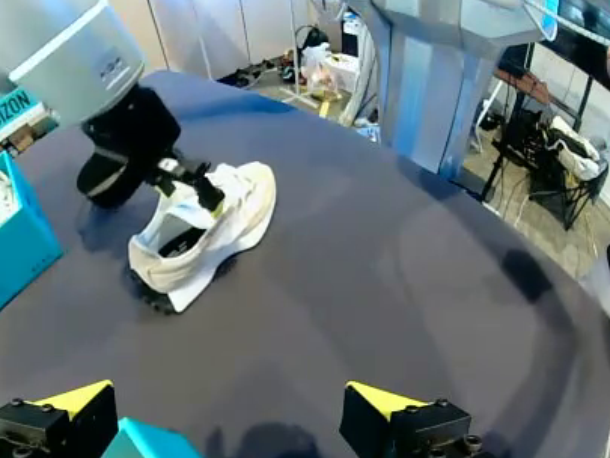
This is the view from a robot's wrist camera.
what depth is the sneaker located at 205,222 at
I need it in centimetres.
39.7 centimetres

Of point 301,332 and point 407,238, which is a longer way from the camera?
point 407,238

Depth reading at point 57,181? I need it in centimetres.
62.3 centimetres

